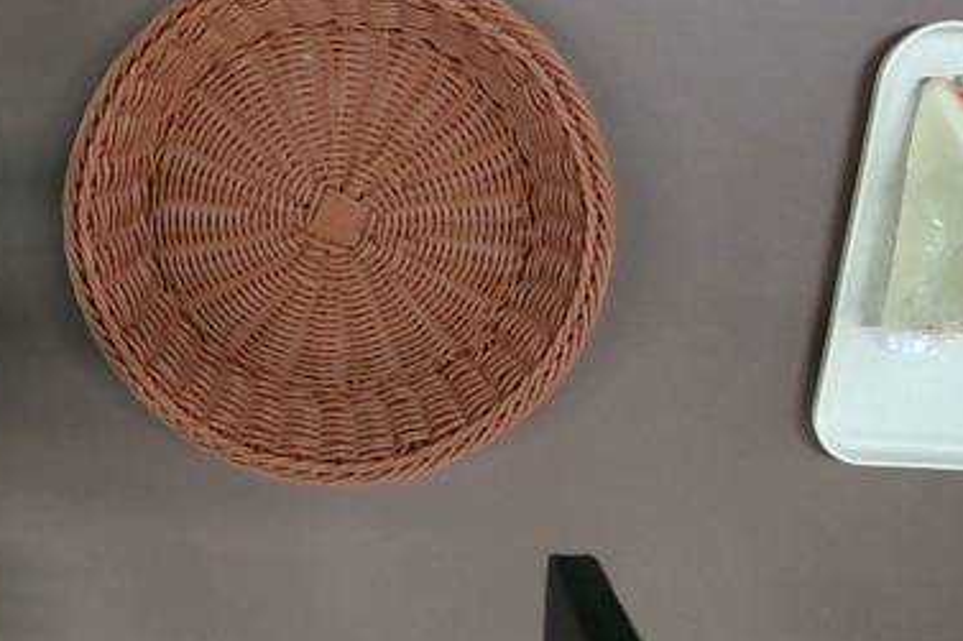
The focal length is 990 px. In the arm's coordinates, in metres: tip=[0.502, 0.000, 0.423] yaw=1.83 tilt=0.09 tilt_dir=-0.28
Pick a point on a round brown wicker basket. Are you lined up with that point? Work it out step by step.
Round brown wicker basket: pixel (338, 213)
Spot straight below the gripper: (345, 169)
Offset right in the picture ~ -0.004 m
Offset up in the picture ~ -0.025 m
Picture right, in the arm's axes = (cos(yaw), sin(yaw)) = (cos(1.83), sin(1.83)) = (-0.256, 0.967)
Picture up, in the arm's axes = (-sin(yaw), cos(yaw)) = (-0.967, -0.256)
Move = offset right * picture right + offset up * picture up = -0.004 * (-0.256, 0.967) + (-0.025) * (-0.967, -0.256) = (0.025, 0.003) m
Goal = tip + move = (0.502, 0.000) + (0.025, 0.003) = (0.527, 0.003) m
Length of the move = sqrt(0.025**2 + 0.003**2) = 0.025 m
Lined up (within 0.02 m)? 0.025 >= 0.02, so no
